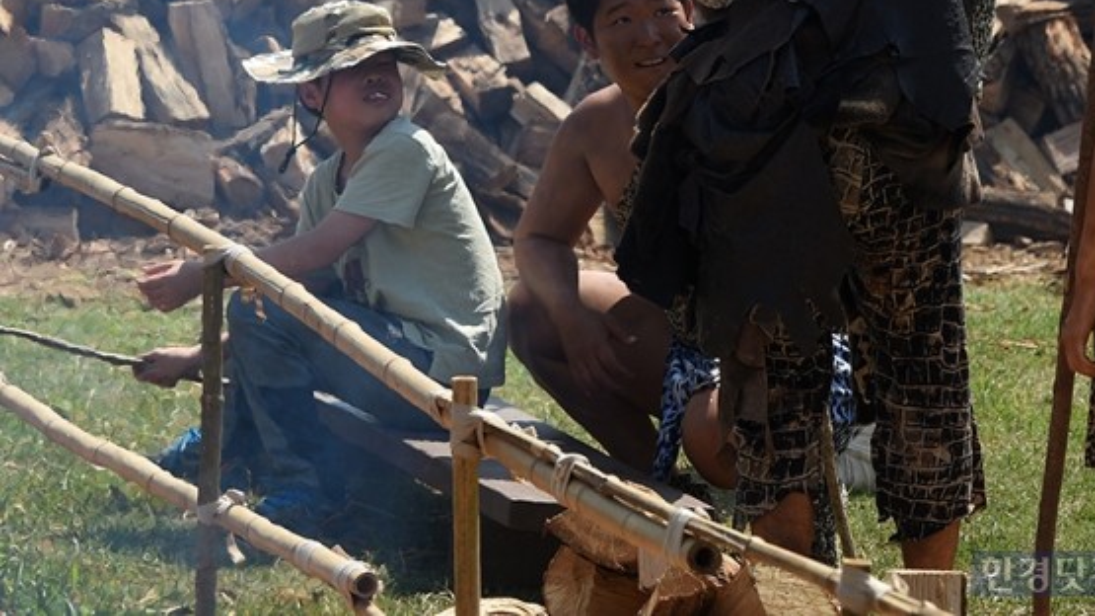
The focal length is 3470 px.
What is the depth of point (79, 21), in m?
16.984
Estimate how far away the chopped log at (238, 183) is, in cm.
1632.6
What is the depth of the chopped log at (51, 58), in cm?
1679.4
